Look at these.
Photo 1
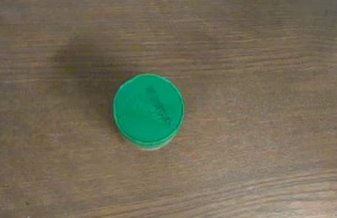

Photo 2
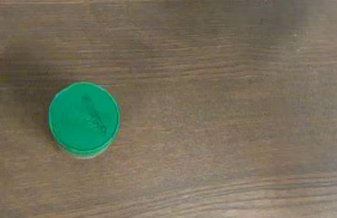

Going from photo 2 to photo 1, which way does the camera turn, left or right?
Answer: Left.
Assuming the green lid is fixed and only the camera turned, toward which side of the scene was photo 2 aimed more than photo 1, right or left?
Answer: Right.
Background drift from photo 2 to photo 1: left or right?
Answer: Right.
